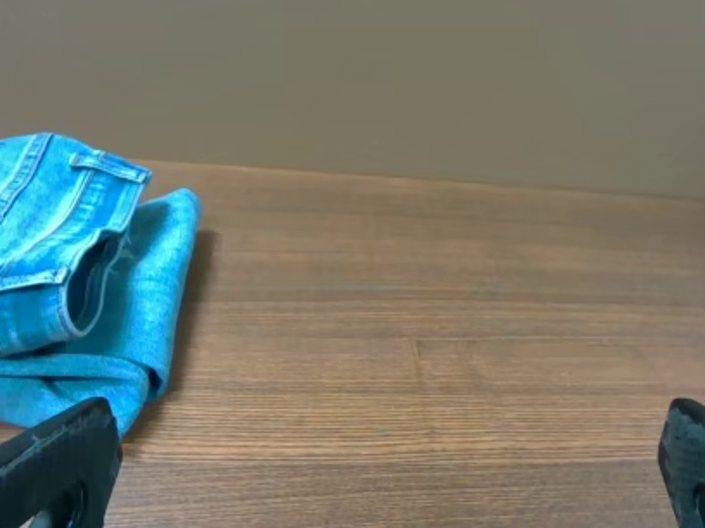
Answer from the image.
Question: Project the fingertip-to-denim located at (16, 270) vector onto the approach axis: how long is it?
[A] 17 cm
[B] 8 cm
Answer: [A] 17 cm

Question: How far apart sideways are the gripper tips and the denim located at (16, 270), and in what direction?
[A] left 19 cm
[B] right 19 cm
Answer: [A] left 19 cm

